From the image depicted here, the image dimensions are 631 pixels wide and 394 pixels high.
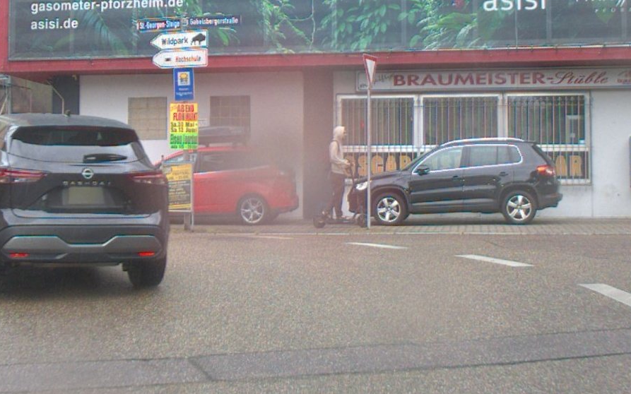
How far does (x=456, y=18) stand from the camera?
2499 cm

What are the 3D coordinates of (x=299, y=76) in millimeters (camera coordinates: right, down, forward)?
(-376, -2665, 26534)

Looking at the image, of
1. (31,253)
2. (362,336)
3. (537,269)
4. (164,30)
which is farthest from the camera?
(164,30)

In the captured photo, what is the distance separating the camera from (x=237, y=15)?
25.7m

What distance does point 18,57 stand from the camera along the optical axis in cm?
2631

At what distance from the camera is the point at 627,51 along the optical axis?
966 inches

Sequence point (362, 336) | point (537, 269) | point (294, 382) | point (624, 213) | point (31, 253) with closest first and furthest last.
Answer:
point (294, 382)
point (362, 336)
point (31, 253)
point (537, 269)
point (624, 213)

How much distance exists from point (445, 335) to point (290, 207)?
16.0 m

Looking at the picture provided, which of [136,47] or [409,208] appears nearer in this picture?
[409,208]

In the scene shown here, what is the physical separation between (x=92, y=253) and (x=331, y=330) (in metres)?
2.26

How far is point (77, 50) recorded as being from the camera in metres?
26.1

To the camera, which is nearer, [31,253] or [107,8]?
[31,253]

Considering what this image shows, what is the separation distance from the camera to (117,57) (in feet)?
85.3

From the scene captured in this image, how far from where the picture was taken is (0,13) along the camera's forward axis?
32432 millimetres

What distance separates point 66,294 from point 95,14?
17297mm

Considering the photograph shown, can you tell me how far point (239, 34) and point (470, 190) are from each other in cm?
625

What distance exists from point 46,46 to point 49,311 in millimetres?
17761

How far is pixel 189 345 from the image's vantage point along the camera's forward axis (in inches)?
314

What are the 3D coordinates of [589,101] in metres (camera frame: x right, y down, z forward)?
(6.04, -2.04, 25.77)

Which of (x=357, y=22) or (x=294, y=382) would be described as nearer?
(x=294, y=382)

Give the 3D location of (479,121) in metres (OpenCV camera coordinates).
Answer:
(3.68, -1.65, 26.11)

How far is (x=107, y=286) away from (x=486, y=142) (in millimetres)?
14997

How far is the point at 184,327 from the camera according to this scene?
8.70 m
